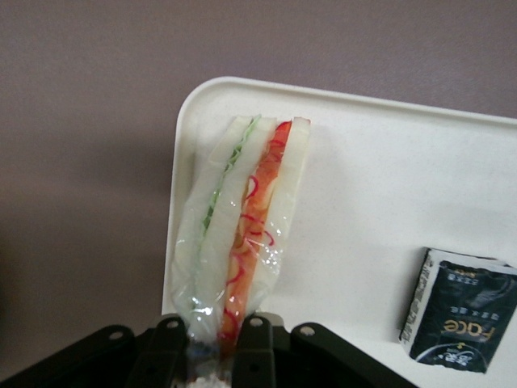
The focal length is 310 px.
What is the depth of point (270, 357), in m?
0.091
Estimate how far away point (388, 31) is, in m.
0.192
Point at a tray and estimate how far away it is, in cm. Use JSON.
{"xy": [363, 203], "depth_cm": 21.5}
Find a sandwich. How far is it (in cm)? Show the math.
Pixel: (246, 219)
Opposite edges: (182, 216), (286, 241)
Size in pixels = sqrt((286 - 182)**2 + (241 - 216)**2) = 107 px
Real size ~ 4.7 cm
Distance = focal length * real size / size in pixels = 310 * 4.7 / 107 = 13.6 cm
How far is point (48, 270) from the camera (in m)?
0.247
